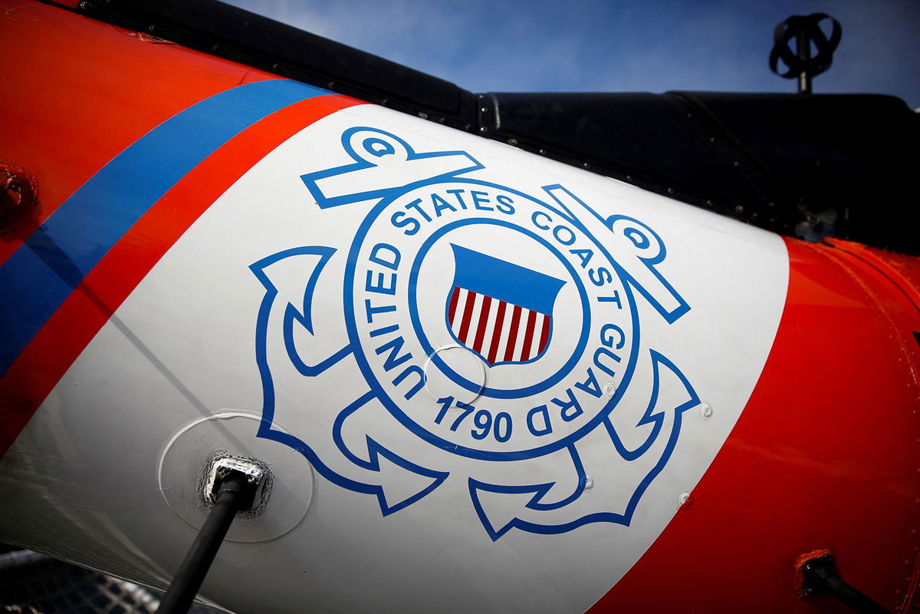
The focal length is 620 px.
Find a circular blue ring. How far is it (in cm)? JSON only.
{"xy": [405, 418], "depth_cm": 70.5}
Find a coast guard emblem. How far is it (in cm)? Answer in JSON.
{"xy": [472, 340], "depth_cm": 73.6}
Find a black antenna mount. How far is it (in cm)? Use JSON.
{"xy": [803, 47], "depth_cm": 143.3}
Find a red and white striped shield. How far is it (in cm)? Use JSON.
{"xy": [501, 308], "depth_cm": 75.7}
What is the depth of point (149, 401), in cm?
67.2
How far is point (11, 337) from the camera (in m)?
0.643
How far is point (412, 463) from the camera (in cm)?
70.6
